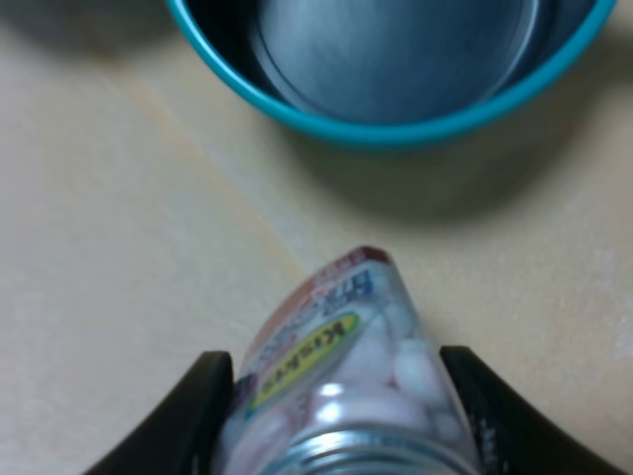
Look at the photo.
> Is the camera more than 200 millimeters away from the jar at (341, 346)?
no
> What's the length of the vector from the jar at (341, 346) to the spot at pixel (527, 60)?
129 millimeters
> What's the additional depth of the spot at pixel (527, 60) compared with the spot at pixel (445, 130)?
54 millimeters
